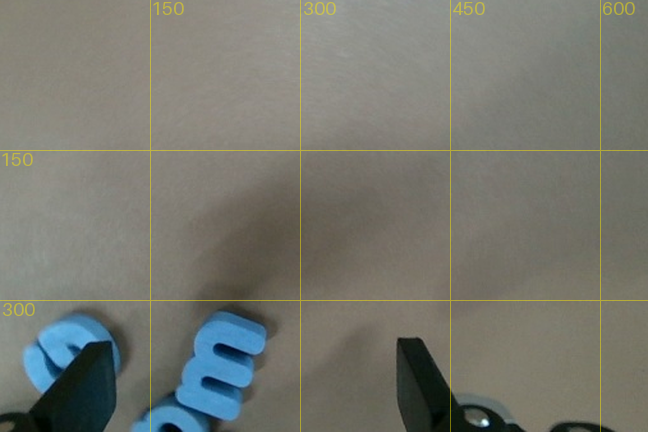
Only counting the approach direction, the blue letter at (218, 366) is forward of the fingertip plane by 0.012 m.
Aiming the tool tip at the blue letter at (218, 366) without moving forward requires 0.014 m to the left and 0.013 m down.
